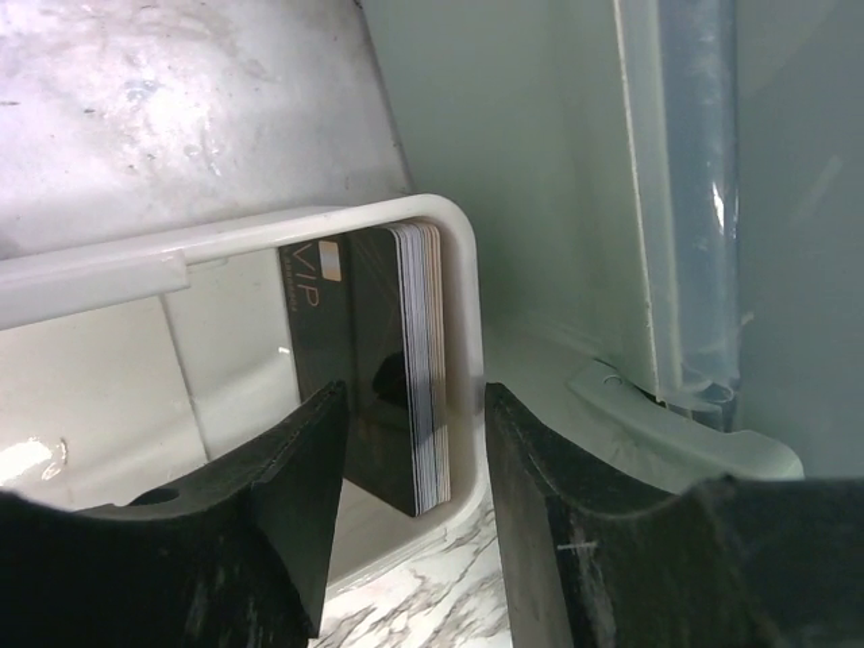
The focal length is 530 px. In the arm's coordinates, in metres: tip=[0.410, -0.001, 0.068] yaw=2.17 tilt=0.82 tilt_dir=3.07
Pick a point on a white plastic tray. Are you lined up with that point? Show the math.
White plastic tray: pixel (122, 397)
Going straight down, the gripper lands at: (415, 397)
Error right in the image ≈ -0.070 m
Error up in the image ≈ 0.000 m
Image right, in the arm's axes = (cos(yaw), sin(yaw)) = (cos(2.17), sin(2.17)) = (-0.564, 0.826)
Image up, in the arm's axes = (-sin(yaw), cos(yaw)) = (-0.826, -0.564)
Move = error right × image right + error up × image up = -0.070 × (-0.564, 0.826) + 0.000 × (-0.826, -0.564) = (0.039, -0.058) m
Target = tip + move = (0.410, -0.001) + (0.039, -0.058) = (0.449, -0.059) m
Length of the move = √(0.039² + (-0.058)²) = 0.070 m
Lined up (within 0.02 m)? 0.070 ≥ 0.02, so no
